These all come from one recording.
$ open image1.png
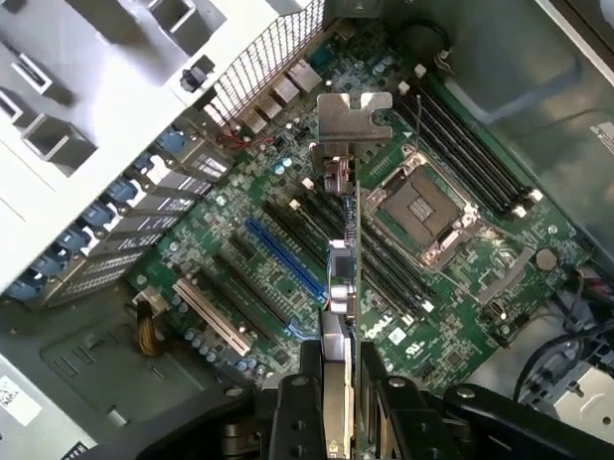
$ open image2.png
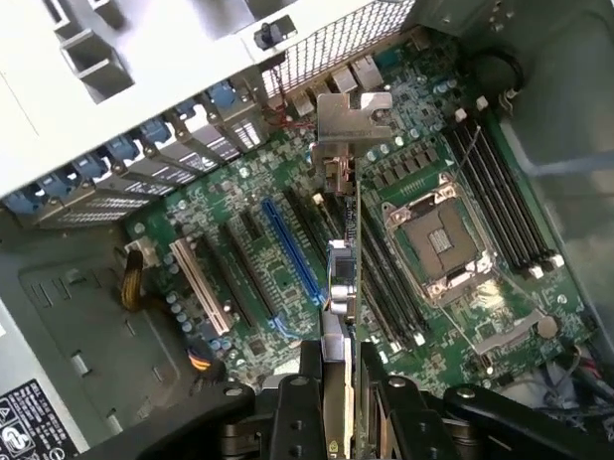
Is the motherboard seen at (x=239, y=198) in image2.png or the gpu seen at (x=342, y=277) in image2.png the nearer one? the gpu
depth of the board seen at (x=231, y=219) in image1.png 345 mm
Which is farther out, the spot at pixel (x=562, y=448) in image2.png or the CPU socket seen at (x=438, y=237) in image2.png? the CPU socket seen at (x=438, y=237) in image2.png
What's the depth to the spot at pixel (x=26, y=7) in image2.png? 335 mm
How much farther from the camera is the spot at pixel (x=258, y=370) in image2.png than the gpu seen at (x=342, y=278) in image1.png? 191 mm
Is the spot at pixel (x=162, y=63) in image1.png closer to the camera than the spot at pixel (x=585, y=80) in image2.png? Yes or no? no
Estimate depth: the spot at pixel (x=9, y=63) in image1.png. 343 mm
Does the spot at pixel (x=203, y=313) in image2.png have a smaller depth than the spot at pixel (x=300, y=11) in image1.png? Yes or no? no
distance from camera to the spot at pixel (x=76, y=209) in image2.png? 231 mm
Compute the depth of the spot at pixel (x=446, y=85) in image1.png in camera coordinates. 341 mm
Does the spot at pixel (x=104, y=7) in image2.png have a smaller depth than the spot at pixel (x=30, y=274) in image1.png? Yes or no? no
